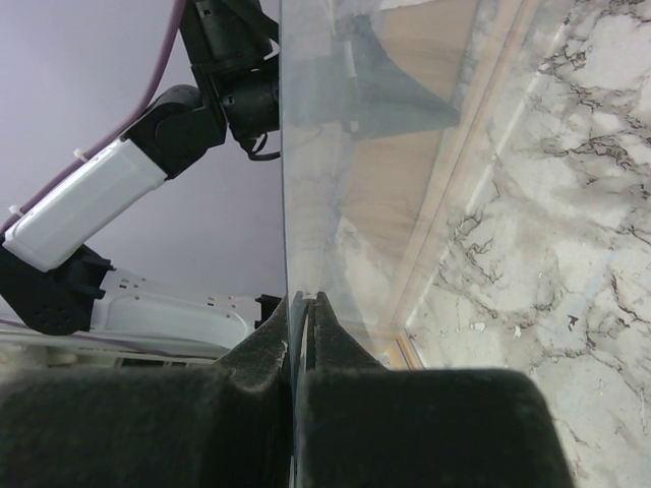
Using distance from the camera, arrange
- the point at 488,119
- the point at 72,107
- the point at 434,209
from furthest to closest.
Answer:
the point at 72,107, the point at 434,209, the point at 488,119

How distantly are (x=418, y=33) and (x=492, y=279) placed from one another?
0.700 feet

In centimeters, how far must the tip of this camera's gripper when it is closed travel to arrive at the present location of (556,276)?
18.4

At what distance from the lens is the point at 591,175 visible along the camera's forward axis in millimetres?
239

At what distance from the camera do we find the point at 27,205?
409mm

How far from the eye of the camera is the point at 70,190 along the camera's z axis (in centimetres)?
37.8

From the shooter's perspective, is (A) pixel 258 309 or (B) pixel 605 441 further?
(A) pixel 258 309

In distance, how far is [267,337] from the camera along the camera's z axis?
0.097 m

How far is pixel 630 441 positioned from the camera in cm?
19.7

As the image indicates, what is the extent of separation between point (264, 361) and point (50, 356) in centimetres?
282.8

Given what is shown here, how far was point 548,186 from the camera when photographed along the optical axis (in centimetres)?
27.0

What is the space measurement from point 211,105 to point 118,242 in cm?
50.8

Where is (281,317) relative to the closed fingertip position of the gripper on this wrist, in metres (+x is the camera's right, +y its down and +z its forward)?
(-0.007, 0.000, -0.038)

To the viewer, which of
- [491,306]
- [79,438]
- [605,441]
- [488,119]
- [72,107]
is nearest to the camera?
[79,438]

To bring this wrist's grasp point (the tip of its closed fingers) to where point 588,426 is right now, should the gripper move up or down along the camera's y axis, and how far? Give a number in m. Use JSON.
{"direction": "down", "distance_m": 0.080}

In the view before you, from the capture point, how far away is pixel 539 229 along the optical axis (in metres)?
0.273

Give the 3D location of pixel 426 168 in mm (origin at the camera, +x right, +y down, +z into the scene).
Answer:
(92, -74, 374)

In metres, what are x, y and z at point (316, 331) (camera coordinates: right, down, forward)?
(-0.003, 0.021, 0.099)

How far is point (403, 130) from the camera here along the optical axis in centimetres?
35.9

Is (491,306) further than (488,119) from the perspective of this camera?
No

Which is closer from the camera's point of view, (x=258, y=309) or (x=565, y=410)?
(x=565, y=410)

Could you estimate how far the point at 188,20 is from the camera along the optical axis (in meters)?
0.324

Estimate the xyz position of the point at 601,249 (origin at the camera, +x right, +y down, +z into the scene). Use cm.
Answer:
(15.6, 0.2, 22.5)

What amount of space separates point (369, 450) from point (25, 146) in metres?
0.812

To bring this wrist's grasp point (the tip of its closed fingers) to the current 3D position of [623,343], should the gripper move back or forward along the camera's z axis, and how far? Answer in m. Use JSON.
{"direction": "forward", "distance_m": 0.058}

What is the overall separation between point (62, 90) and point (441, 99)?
1.962 ft

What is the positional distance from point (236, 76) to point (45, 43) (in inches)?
17.27
